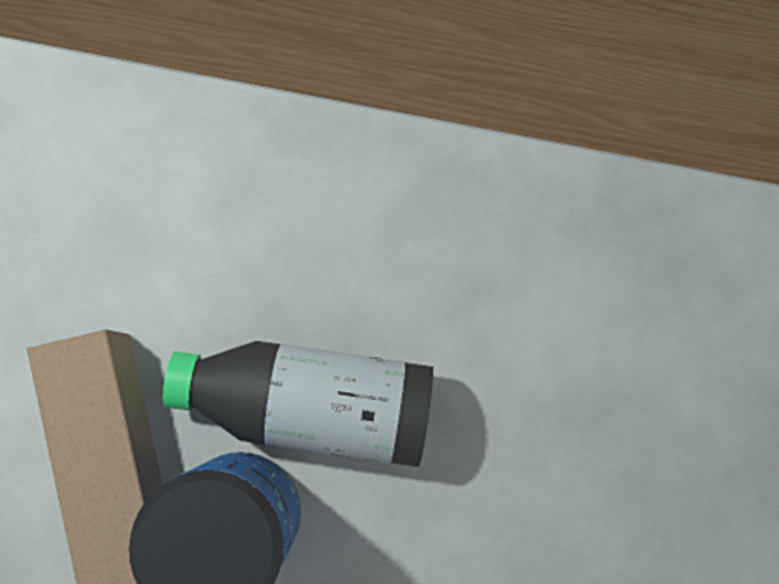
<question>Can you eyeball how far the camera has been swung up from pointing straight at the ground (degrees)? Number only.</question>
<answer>5</answer>
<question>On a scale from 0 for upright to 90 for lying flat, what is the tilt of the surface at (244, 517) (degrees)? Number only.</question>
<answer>90</answer>
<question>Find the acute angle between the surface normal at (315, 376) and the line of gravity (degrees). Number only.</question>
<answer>28</answer>
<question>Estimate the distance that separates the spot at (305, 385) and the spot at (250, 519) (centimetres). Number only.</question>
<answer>9.1</answer>
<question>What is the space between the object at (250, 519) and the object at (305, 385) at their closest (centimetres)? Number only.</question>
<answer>0.7</answer>
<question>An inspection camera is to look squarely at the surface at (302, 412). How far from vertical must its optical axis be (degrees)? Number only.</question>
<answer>14</answer>
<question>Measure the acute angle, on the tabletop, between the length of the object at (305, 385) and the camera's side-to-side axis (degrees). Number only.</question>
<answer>8</answer>
